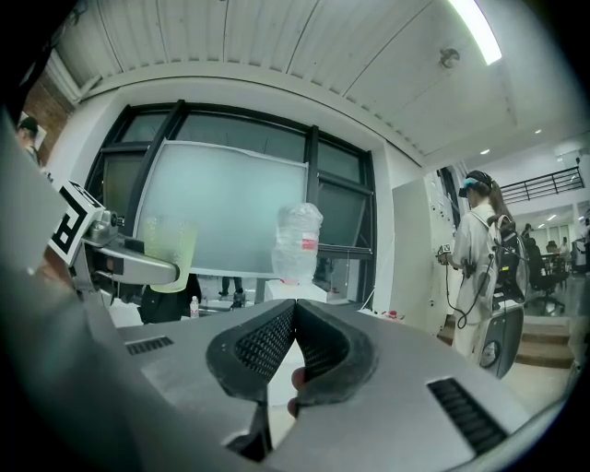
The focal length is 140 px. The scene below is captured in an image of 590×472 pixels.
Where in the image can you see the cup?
(168,253)

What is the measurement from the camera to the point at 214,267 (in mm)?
1145

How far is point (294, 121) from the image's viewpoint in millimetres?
1472

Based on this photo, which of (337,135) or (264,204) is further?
(337,135)

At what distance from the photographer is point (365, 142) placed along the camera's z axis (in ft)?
5.435

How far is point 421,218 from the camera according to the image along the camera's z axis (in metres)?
1.090

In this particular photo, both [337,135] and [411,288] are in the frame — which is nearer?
[411,288]

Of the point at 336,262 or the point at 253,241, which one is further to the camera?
the point at 336,262

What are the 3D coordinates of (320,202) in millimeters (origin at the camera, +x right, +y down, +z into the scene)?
(292, -354, 1594)

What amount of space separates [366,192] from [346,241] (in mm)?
698

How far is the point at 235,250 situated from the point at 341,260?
133.9cm

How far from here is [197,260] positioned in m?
1.100

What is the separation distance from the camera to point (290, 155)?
5.100ft

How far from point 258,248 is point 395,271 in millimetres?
1473

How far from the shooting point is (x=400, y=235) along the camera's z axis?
4.284 feet

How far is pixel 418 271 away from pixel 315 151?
5.504ft

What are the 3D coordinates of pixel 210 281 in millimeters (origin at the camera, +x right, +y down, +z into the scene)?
(-863, 501, 1244)

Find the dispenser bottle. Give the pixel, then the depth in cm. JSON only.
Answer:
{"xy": [298, 242], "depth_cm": 73.3}

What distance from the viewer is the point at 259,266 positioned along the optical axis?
1279 mm
